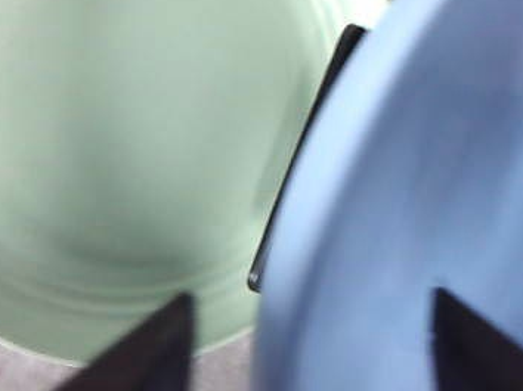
The blue plate at (501, 151) lies roughly eight centimetres from the fingertips.
In the gripper frame, the vertical correction needed to align with the green plate at (98, 25) is three centimetres up.
The TCP must translate sideways to align with the green plate at (98, 25), by eight centimetres left.
